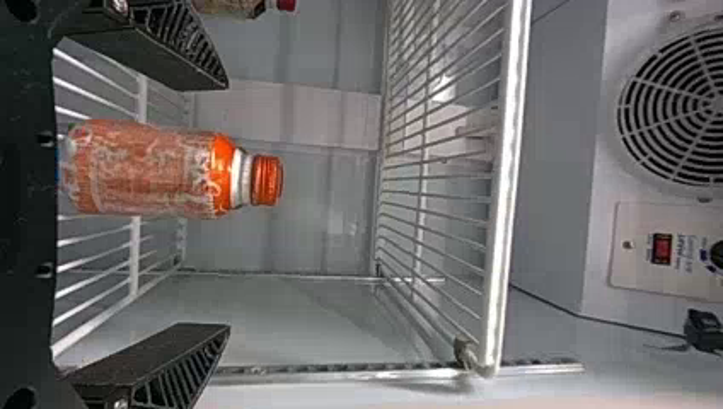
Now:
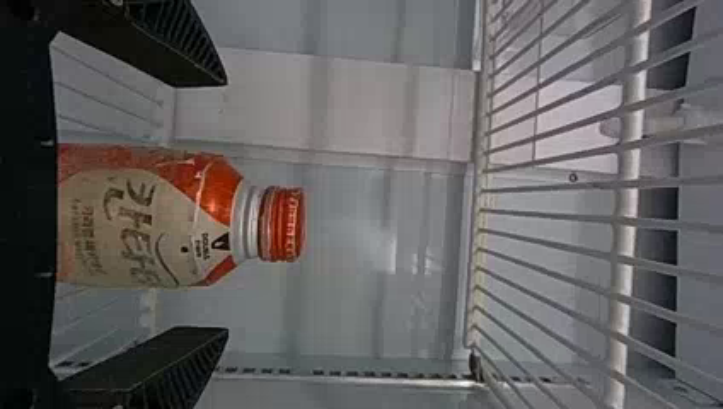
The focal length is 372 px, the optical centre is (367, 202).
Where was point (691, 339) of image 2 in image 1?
hidden
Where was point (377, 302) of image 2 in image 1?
[322, 236]
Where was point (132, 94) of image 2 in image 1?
[171, 106]
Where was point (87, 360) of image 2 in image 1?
[144, 264]
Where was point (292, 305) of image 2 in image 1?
[269, 238]
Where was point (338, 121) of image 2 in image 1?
[298, 125]
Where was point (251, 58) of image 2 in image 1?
[244, 85]
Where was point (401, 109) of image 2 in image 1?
[337, 118]
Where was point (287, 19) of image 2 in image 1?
[265, 59]
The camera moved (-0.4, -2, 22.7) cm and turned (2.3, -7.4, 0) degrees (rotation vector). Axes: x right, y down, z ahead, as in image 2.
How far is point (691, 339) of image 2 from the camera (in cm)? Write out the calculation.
Match in image 1: hidden, so can't triangulate
Depth by eye ≈ 33.4 cm
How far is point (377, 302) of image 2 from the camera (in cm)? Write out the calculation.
Match in image 1: (322, 236)
Lens distortion: small
With the camera's turn undone = (322, 236) rotated by (-2.3, 7.4, 0) degrees = (370, 251)
Shift in y = 251 − 302 = -51 px
Pixels from centre = 251 − 202 = 49 px
Depth = (focal length × move down − pixels from centre × move ahead) / shift = (372 × (-2) − 49 × 22.7) / (-51) = (-744 − 1112.3) / (-51) = -1856.3 / (-51) = 36.4 cm
